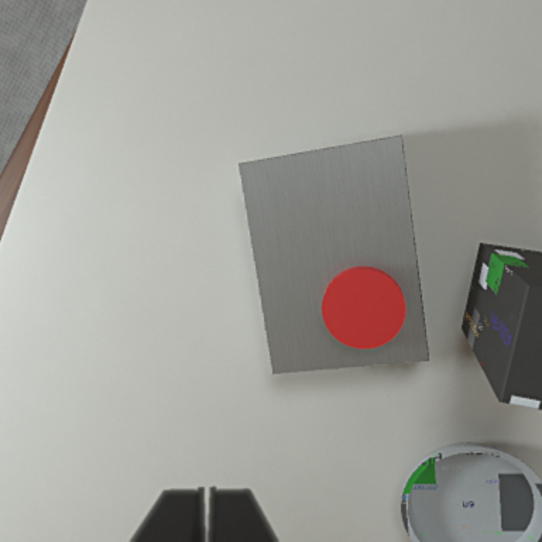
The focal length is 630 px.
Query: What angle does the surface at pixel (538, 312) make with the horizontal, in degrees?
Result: 0
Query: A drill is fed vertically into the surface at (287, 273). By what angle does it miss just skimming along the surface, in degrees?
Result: 90
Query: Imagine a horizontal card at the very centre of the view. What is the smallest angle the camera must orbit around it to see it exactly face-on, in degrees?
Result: 14
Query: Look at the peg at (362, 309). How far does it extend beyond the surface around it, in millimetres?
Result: 10
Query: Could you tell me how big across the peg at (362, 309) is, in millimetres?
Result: 42
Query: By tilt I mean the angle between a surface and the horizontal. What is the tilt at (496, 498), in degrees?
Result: 0
